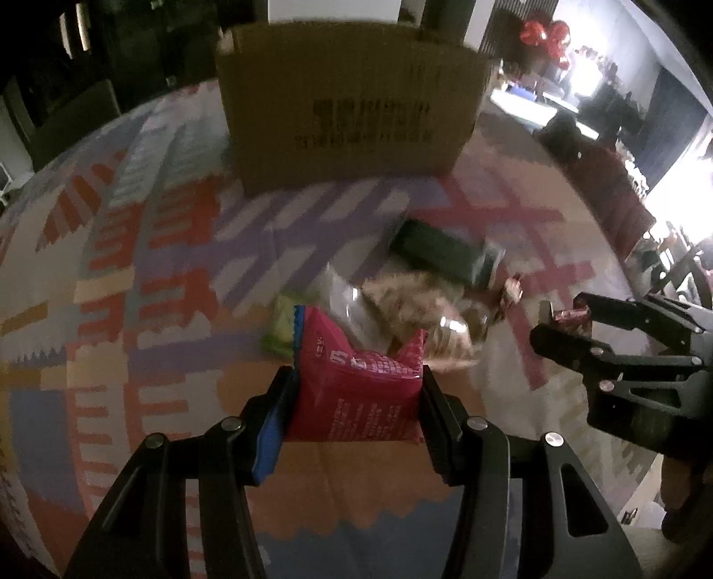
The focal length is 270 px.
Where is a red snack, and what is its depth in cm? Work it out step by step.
Position in the image: (355, 394)
Opposite edges: (299, 373), (421, 382)
Span in pixels = sqrt((421 - 299)**2 + (382 - 373)**2) = 122 px
Real span ~ 4.5 cm
Distance = focal length * real span / span in pixels = 270 * 4.5 / 122 = 10.0 cm
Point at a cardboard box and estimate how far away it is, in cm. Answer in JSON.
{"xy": [323, 101], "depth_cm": 16.5}
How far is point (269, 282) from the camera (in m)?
0.206
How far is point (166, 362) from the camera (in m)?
0.171
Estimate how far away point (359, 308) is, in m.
0.182
